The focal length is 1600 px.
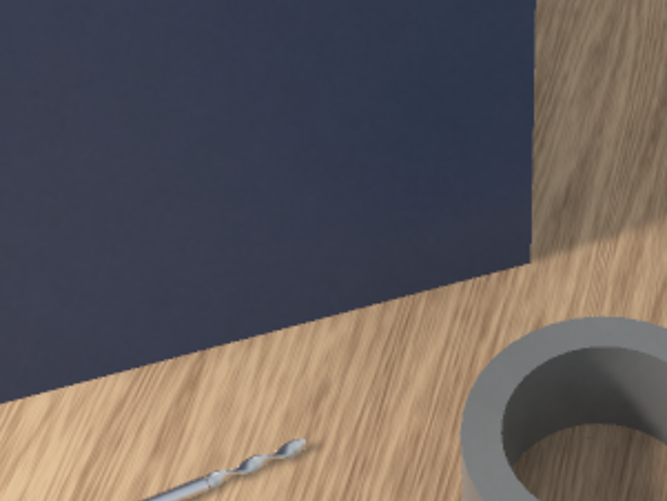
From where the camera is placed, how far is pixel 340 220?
0.63m

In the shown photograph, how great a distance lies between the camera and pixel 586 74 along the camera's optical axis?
758mm

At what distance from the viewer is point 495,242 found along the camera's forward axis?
664 millimetres

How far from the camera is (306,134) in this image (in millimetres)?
592

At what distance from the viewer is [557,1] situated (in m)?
0.80

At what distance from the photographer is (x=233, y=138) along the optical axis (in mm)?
584

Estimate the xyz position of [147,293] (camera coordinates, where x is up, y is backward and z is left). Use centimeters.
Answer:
(-1.6, -63.0, 7.1)

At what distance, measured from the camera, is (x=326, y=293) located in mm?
659

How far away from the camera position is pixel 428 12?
1.854ft

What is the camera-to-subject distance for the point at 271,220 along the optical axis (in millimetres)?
620
